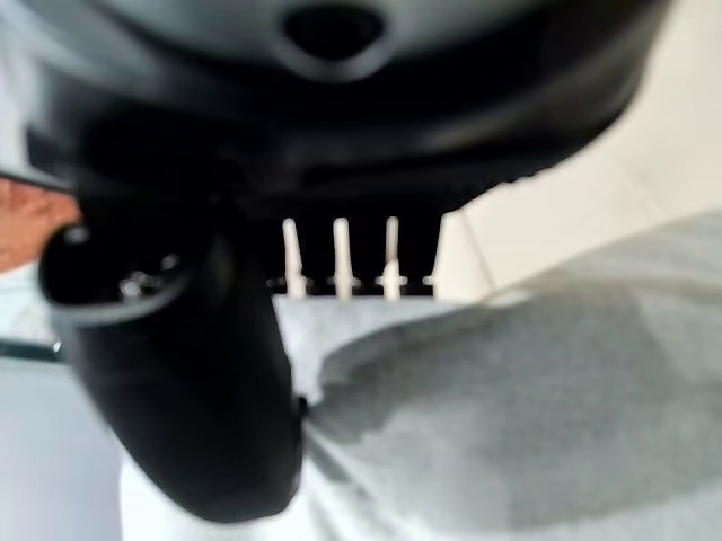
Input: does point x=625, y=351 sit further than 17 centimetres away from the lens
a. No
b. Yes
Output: a. No
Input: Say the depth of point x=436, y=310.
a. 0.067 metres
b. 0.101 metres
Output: b. 0.101 metres
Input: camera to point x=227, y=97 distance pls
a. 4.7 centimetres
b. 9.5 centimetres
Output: a. 4.7 centimetres
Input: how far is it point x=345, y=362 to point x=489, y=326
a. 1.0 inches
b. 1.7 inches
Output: b. 1.7 inches
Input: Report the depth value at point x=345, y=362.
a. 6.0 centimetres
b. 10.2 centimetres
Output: b. 10.2 centimetres
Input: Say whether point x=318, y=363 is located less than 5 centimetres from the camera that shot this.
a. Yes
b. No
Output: b. No
